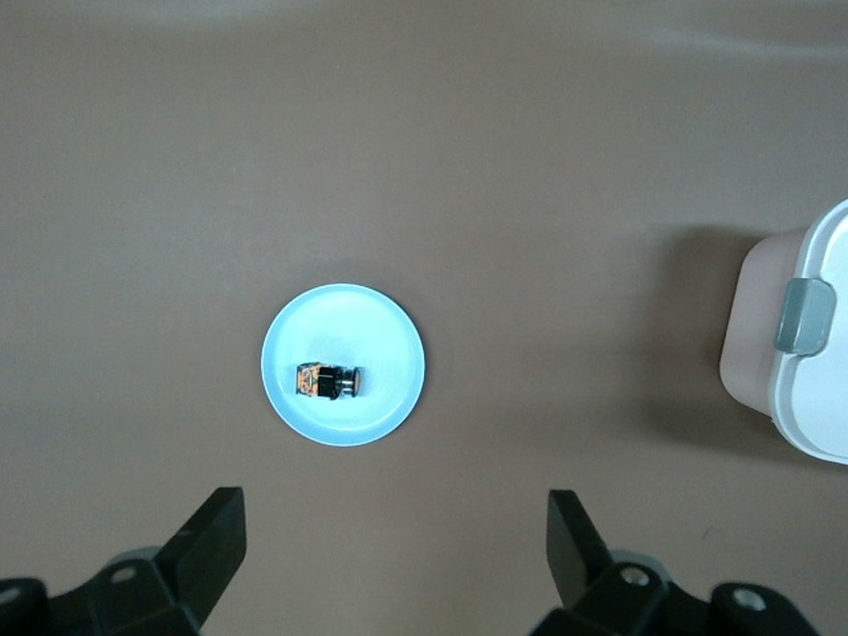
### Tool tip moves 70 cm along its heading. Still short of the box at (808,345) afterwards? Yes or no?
No

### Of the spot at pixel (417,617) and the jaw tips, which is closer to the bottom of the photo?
The spot at pixel (417,617)

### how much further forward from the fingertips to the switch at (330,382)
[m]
0.398 m

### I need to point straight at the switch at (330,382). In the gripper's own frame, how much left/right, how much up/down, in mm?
97 mm to the left and 37 mm down

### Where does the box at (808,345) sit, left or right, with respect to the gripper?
Right

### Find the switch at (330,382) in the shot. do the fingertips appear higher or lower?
Lower

